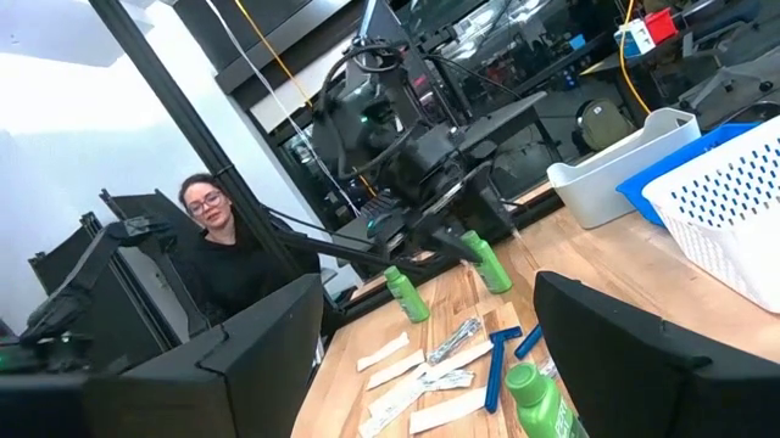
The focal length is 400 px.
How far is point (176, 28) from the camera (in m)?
3.34
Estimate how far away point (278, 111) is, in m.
3.51
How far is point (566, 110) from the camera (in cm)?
356.0
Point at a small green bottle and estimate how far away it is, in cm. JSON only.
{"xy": [405, 292], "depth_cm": 62.0}
